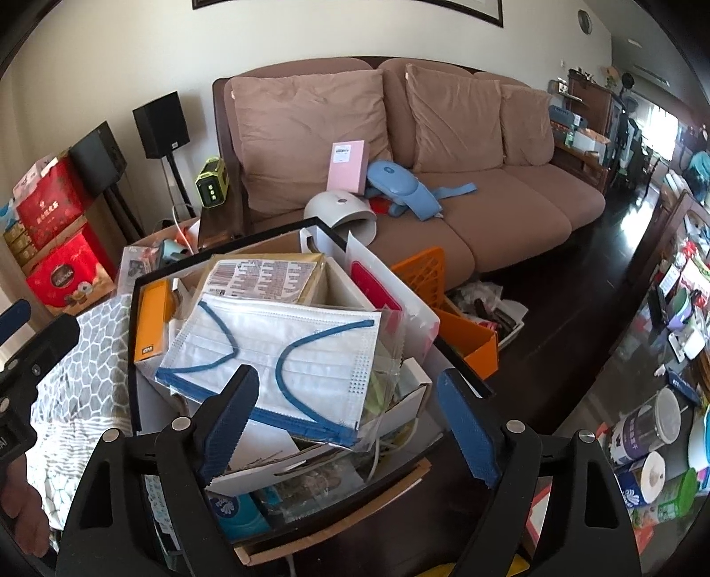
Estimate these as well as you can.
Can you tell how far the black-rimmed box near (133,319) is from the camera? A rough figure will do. Approx. 25 centimeters
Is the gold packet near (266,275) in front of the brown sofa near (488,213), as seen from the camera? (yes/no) Yes
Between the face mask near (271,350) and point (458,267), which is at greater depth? Point (458,267)
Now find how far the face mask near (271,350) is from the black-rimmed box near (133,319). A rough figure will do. Approx. 20 centimeters
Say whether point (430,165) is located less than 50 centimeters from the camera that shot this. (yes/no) No
